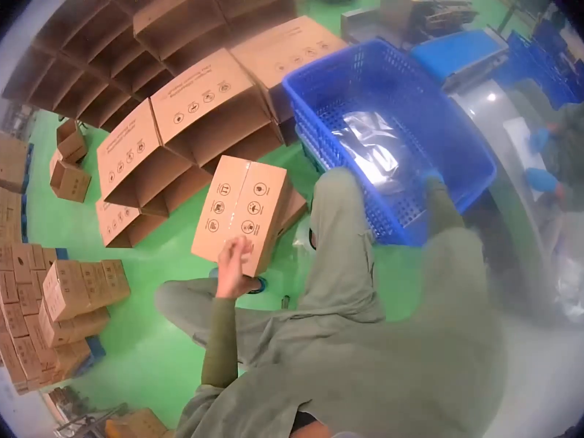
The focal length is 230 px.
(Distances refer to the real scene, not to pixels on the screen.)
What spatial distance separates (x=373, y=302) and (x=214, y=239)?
1.767 ft

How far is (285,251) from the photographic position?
1.064 metres

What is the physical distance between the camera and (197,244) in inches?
29.22

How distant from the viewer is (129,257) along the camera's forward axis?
3.822ft

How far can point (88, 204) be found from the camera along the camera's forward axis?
1386mm

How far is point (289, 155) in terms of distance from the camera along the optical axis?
1.312 m

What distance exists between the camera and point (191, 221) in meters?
1.152

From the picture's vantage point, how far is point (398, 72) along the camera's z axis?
0.597 m

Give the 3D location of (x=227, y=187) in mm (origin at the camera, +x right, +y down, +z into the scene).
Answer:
(-216, -109, 733)

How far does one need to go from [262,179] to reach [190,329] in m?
0.516

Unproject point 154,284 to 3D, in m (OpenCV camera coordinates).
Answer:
(-0.793, 0.365, 1.075)

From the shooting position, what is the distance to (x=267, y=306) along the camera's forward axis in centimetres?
93.9

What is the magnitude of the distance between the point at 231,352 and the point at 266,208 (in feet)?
1.471

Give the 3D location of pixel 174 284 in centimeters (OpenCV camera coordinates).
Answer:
(-33.1, 18.3, 55.3)

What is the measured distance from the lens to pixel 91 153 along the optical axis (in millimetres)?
1162
